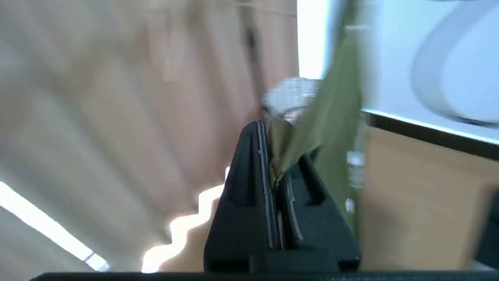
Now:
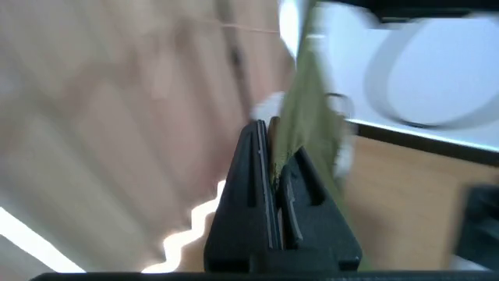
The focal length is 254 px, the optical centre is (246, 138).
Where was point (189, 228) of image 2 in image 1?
[196, 212]
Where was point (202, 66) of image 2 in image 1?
[215, 47]
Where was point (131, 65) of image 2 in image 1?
[140, 44]
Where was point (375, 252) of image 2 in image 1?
[384, 249]
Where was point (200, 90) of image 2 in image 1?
[212, 72]
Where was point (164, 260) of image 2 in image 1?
[170, 242]
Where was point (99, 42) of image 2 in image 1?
[106, 17]
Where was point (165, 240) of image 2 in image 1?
[172, 223]
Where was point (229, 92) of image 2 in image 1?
[242, 76]
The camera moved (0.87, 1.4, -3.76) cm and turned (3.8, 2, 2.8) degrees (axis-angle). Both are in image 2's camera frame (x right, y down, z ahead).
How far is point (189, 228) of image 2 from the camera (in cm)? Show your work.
Match in image 1: (196, 212)
Lens distortion: small
Corrected for the turn = (196, 212) rotated by (-3.8, -2, -2.8) degrees = (190, 234)
Disparity in y = 234 - 228 = 6 px, too small to triangulate
Depth ≈ 111.3 cm
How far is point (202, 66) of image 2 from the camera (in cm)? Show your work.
Match in image 1: (215, 47)
Lens distortion: small
Corrected for the turn = (215, 47) rotated by (-3.8, -2, -2.8) degrees = (203, 67)
Disparity in x = 203 - 202 = 1 px, too small to triangulate
Depth ≈ 96.1 cm
